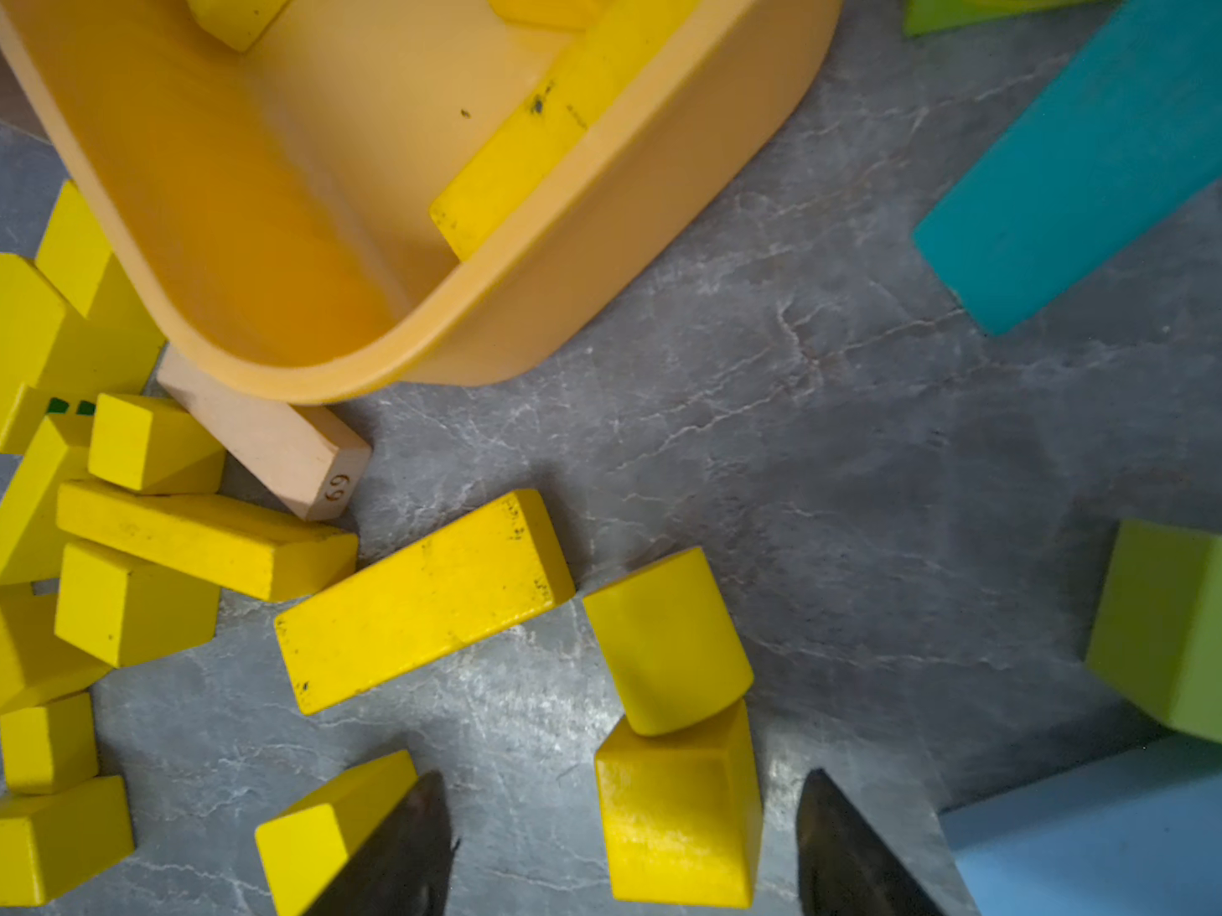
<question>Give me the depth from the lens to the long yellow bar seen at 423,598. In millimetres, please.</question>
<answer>151</answer>
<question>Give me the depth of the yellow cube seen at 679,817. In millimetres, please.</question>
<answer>115</answer>
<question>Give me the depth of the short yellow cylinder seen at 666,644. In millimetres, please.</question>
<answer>118</answer>
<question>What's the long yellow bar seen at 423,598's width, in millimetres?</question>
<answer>29</answer>
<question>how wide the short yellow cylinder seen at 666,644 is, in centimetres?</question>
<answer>2.8</answer>
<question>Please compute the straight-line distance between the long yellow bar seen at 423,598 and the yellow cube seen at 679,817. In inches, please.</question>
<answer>3.2</answer>
